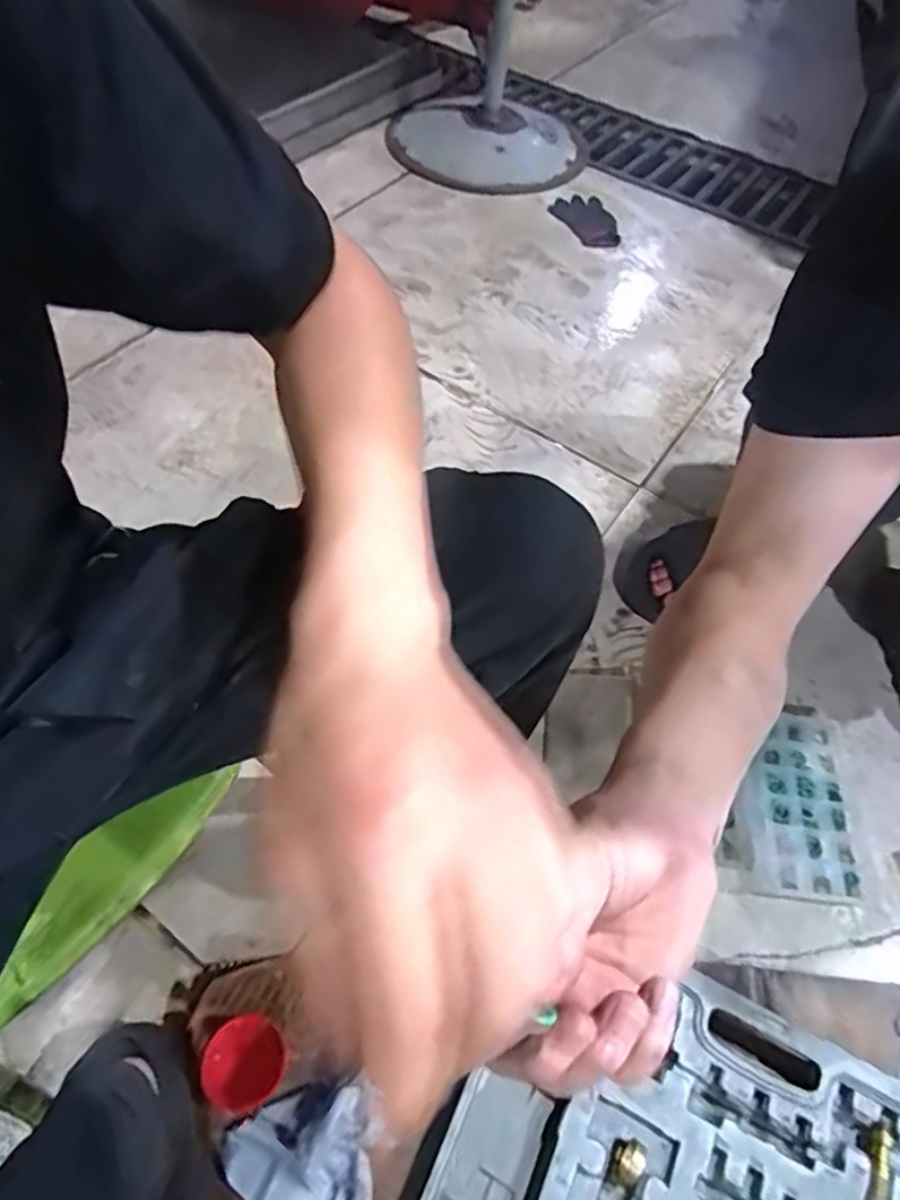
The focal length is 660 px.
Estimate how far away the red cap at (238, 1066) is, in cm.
56.2
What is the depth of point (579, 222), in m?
1.356
